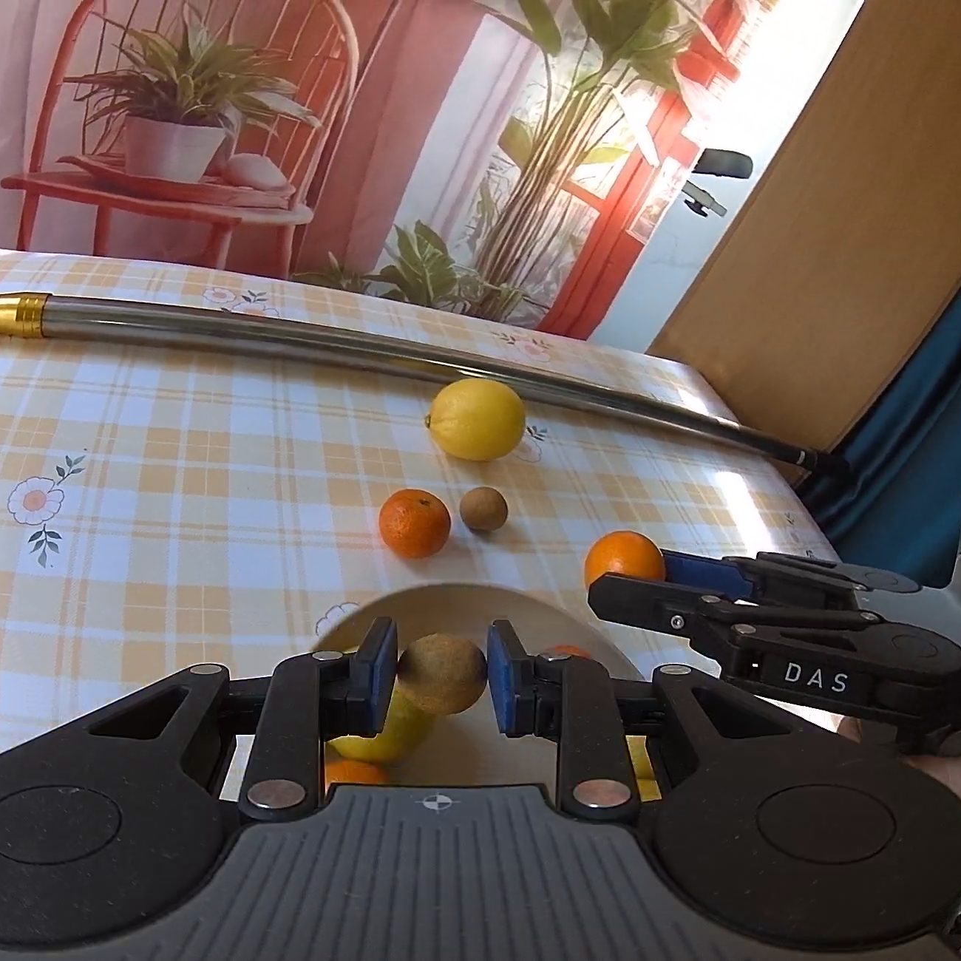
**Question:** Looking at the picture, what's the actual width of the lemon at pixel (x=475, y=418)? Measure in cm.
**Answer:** Roughly 6.1 cm.

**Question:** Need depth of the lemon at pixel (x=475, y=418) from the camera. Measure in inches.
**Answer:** It's roughly 13.1 in from the lens.

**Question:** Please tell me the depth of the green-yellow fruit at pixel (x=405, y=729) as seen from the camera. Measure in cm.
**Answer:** 18.3 cm.

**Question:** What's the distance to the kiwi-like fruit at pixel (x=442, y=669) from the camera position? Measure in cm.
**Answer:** Roughly 13.5 cm.

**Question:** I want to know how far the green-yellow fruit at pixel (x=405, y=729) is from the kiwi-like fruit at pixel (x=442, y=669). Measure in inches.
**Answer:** Straight line: 2.5 in.

